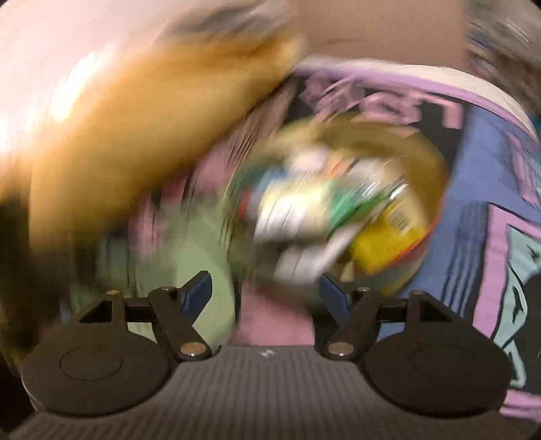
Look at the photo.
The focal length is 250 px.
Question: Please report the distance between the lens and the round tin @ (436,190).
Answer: about 0.248 metres

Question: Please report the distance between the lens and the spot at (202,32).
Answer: about 0.477 metres

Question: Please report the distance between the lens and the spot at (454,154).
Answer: about 0.353 metres

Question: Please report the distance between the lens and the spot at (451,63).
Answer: about 1.262 metres

